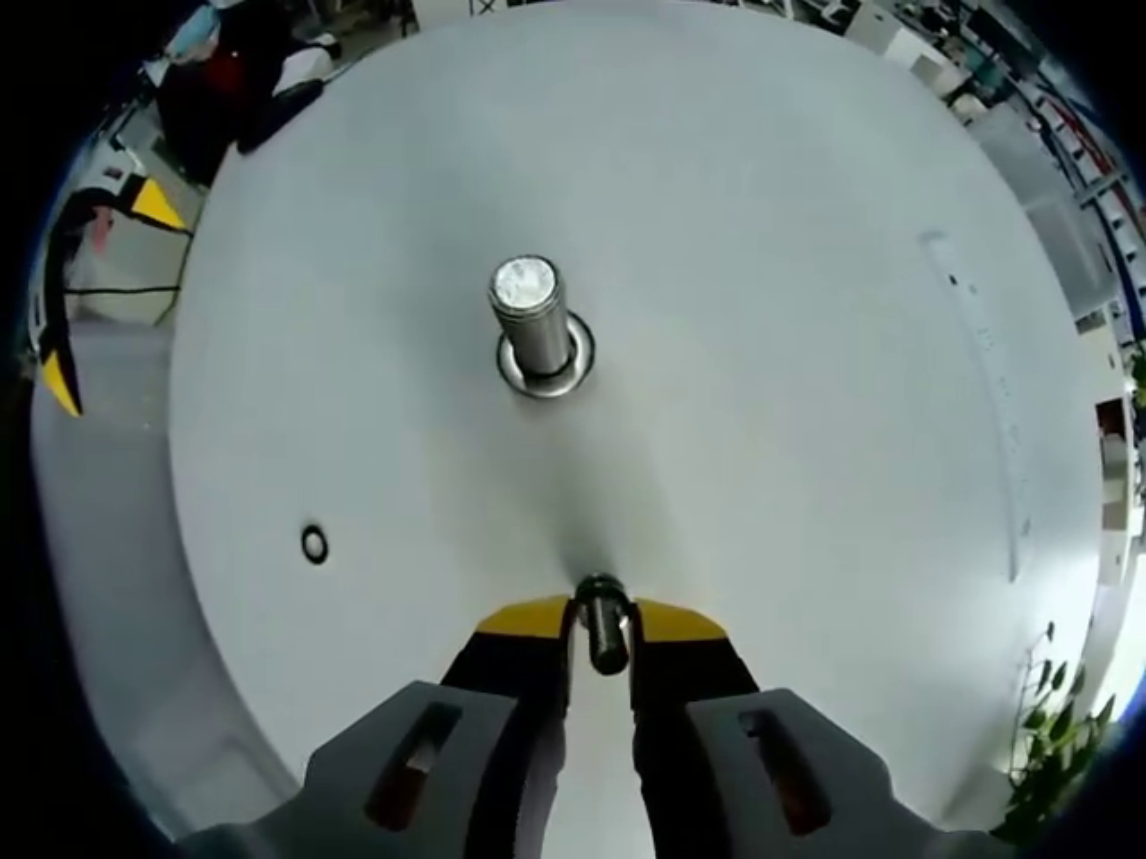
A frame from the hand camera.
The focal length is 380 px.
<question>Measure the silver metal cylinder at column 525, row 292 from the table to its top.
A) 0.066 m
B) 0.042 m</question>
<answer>A) 0.066 m</answer>
